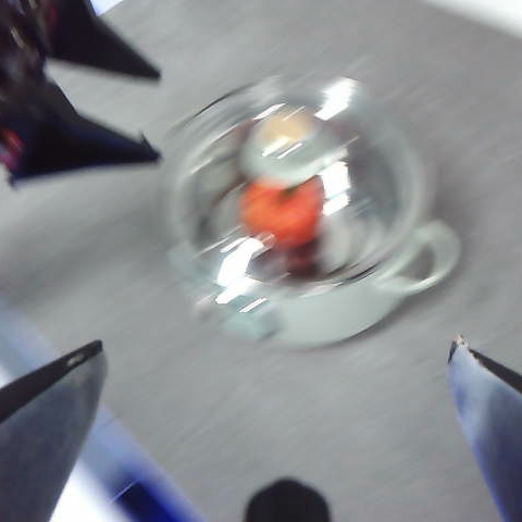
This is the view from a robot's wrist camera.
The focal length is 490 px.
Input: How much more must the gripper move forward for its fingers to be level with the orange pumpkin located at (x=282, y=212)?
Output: about 33.4 cm
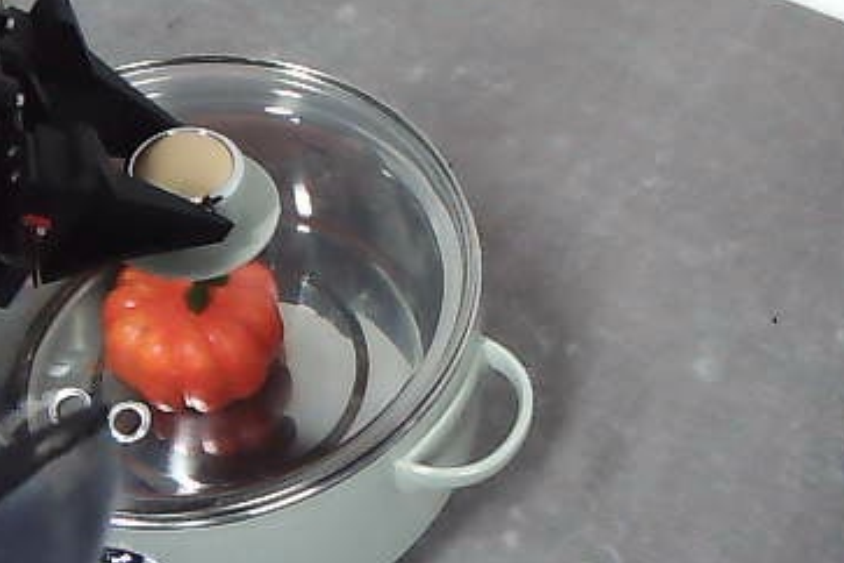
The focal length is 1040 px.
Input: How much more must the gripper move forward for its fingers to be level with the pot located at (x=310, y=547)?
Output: about 22.9 cm
